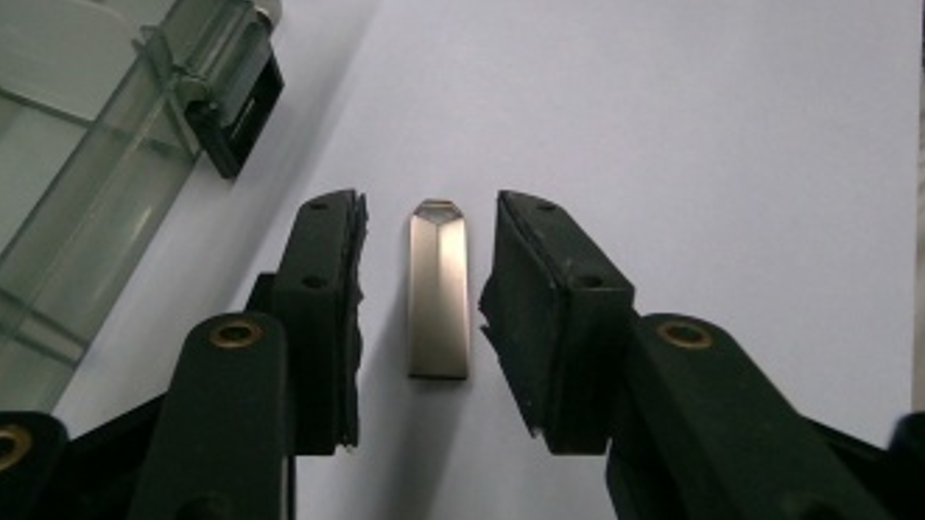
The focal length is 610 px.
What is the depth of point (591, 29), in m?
0.162
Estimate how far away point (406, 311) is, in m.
0.128
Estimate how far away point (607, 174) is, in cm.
14.4
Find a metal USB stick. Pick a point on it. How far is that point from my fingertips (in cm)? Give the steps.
Where the fingertips would meet: pixel (442, 254), depth ≈ 11.2 cm
Metal USB stick: pixel (440, 289), depth ≈ 12.9 cm
Ahead = object depth - fingertip depth = 12.9 - 11.2 = 1.7 cm
Right of the fingertips ≈ 0.1 cm
Down from the fingertips ≈ 0.8 cm
Total distance = √(ahead² + right² + down²) = √(1.7² + 0.1² + 0.8²) = 1.9 cm
